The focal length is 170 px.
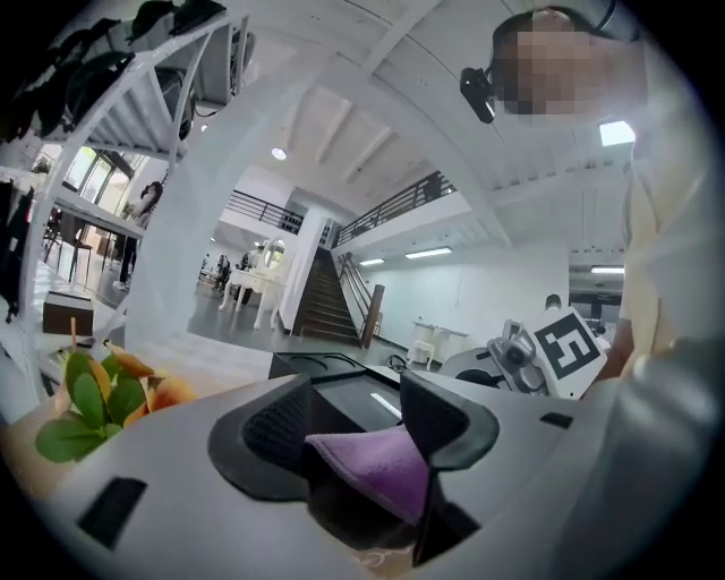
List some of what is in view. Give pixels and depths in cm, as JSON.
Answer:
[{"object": "box", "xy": [339, 381], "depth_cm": 32.2}]

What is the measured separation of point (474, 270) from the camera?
9.756 feet

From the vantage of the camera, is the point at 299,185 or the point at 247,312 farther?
the point at 299,185

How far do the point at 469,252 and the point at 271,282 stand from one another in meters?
3.723

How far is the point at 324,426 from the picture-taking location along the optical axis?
0.644 ft

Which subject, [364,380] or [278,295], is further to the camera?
[278,295]

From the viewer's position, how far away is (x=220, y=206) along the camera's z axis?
0.642 metres

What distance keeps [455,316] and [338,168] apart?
519.0 cm

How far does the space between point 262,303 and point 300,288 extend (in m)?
0.628

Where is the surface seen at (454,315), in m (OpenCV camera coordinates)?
(1.850, 0.473, 3.057)

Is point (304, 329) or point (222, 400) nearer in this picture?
point (222, 400)

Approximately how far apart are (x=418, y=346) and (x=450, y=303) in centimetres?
108.6

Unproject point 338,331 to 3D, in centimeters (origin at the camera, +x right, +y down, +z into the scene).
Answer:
(-42.0, 79.3, 330.4)

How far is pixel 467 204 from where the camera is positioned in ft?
6.739

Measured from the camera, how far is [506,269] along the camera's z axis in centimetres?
246.1

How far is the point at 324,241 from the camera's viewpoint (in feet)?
20.054

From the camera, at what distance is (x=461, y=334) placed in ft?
8.625

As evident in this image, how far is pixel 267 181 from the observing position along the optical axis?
4866 millimetres
